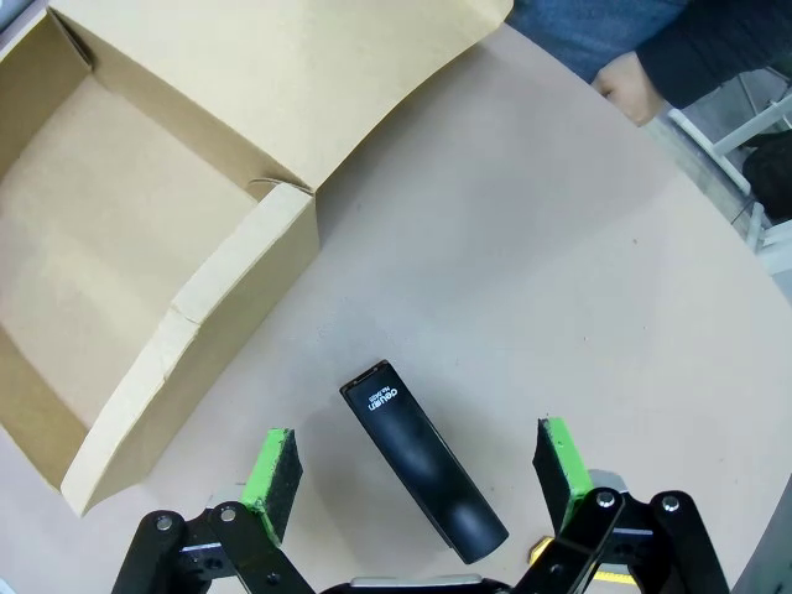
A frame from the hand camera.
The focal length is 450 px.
How wide is the stapler at (421, 462), for grasping purposes? (in inches)
1.1 in
Tell me how far it is between the box at (162, 248) and the stapler at (421, 462). (in inches)
7.8 in
How far does the box at (162, 248) lie from the point of view of this shot? (in inches)
9.9 in
